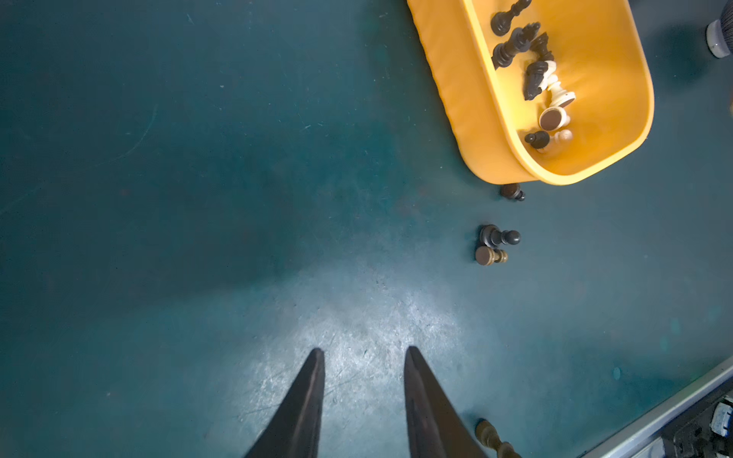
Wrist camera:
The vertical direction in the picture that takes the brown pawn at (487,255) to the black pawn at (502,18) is up.
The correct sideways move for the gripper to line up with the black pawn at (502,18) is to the right.
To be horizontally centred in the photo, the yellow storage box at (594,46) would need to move left.
